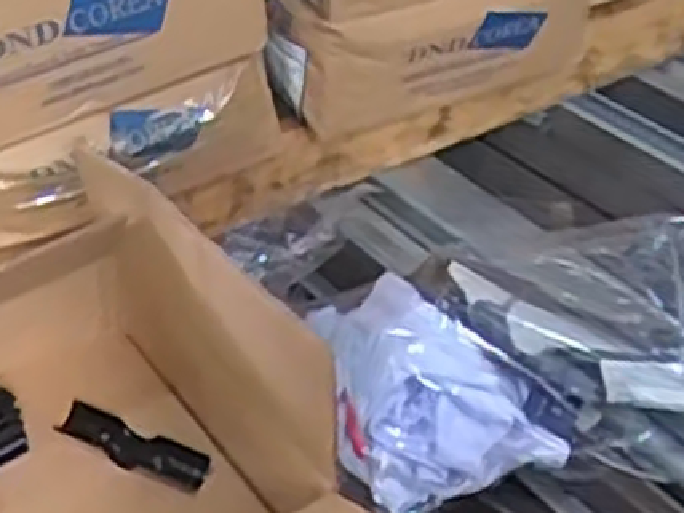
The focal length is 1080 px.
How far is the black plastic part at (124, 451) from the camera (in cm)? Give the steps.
Opposite edges: (65, 417), (205, 478)
Real size ≈ 12.2 cm
Size in pixels = sqrt((205 - 65)^2 + (478 - 417)^2) = 153 px
Depth = focal length * real size / size in pixels = 1080 * 12.2 / 153 = 86.1 cm
